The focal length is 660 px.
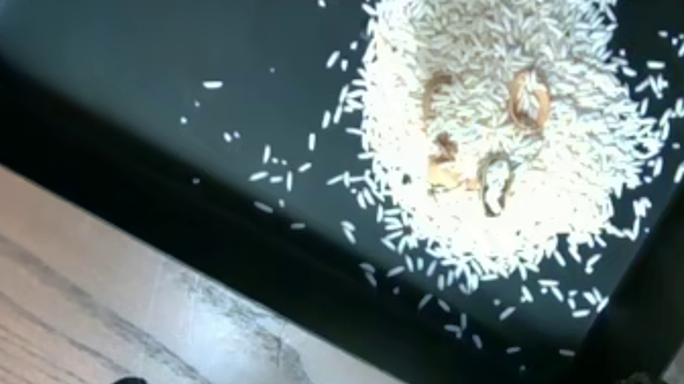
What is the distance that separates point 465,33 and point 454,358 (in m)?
0.12

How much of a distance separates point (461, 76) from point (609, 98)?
0.05 meters

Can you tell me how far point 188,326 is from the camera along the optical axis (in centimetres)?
26.1

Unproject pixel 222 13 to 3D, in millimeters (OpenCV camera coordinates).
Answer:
(-42, -64, 237)

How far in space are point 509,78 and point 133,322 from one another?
169mm

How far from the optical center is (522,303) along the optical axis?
24.3cm

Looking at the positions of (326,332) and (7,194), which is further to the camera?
(7,194)

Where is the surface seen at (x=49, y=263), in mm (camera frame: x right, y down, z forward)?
(-112, 27, 262)

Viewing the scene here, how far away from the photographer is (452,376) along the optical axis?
228 mm

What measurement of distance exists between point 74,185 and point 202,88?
56 mm

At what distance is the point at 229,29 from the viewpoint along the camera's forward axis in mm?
238

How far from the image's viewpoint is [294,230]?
247 mm

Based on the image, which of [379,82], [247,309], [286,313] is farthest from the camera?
[247,309]

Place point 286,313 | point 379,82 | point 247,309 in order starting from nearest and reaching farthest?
point 286,313, point 379,82, point 247,309

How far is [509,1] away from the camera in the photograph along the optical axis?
8.72 inches

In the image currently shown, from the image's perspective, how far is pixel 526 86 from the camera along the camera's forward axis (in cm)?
21.8

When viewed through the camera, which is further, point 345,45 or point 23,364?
point 23,364

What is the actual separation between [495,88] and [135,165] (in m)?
0.13

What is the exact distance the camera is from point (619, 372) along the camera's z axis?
0.727 ft

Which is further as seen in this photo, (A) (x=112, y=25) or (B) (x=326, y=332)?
(A) (x=112, y=25)

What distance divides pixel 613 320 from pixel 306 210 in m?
0.12

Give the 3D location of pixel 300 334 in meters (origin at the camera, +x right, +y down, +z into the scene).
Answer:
(-0.016, 0.055, 0.257)

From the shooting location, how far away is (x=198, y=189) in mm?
248
